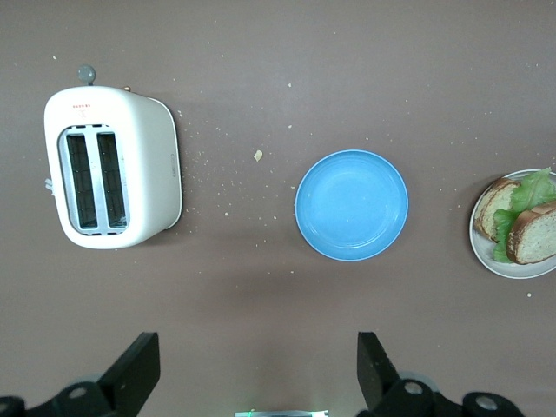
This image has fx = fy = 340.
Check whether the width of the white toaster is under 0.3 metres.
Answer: yes
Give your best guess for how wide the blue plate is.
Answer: Roughly 0.197 metres.
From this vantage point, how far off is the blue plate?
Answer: 0.606 metres.
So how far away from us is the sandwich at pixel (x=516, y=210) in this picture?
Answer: Around 0.563 metres.
